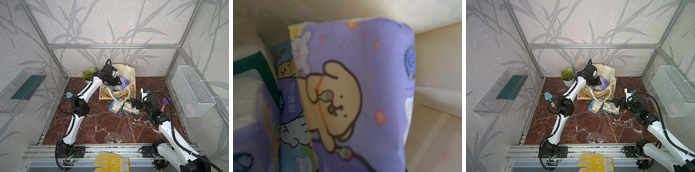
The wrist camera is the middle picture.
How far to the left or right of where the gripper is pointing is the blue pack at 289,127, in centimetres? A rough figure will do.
6 left
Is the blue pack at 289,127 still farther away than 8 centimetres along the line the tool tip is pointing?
No.
